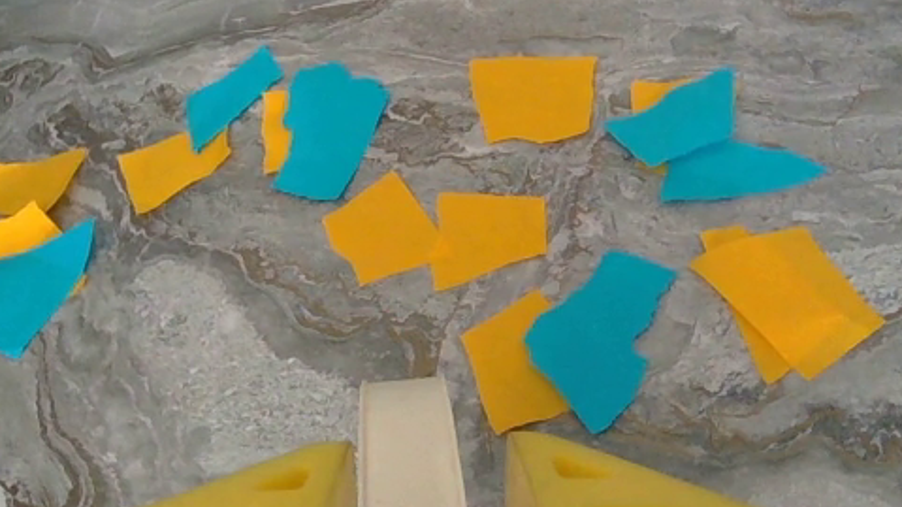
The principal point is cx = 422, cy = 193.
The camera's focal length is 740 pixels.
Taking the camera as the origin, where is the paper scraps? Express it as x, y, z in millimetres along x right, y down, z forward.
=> (32, 21, 336)
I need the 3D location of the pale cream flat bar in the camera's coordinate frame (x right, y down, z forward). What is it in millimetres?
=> (-1, 31, 98)
